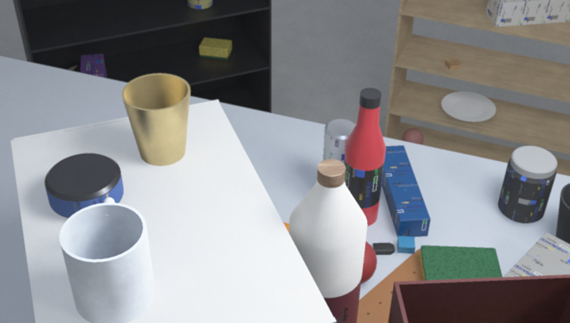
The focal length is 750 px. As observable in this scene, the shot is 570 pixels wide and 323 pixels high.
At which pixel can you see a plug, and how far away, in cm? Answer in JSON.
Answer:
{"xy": [383, 248], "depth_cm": 113.1}

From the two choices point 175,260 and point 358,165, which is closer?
point 175,260

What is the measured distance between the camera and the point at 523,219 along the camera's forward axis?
1181 millimetres

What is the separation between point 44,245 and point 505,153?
1815mm

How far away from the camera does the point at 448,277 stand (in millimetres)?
1064

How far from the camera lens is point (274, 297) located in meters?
0.757

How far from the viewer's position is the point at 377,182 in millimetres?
1134

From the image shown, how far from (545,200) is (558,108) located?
152.1 centimetres

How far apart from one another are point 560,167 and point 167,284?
1815 mm

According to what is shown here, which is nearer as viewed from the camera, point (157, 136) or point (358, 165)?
point (157, 136)

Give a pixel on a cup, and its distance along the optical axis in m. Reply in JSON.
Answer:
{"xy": [158, 124], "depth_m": 0.871}

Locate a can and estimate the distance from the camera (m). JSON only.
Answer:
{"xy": [83, 183], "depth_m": 0.839}

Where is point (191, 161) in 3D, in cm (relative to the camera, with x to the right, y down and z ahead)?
(-11.6, 0.0, 92.9)

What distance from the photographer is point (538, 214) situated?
3.863ft

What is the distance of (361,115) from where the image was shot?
107.3 cm

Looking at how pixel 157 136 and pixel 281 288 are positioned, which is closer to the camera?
pixel 281 288

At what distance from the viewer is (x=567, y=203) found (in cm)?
114.8

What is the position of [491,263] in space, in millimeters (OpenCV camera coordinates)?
(299, 147, 1087)

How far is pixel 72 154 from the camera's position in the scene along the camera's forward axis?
937 mm

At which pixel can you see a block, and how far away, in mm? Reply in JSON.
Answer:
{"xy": [406, 245], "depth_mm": 1130}

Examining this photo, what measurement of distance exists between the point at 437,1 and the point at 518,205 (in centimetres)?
106.0
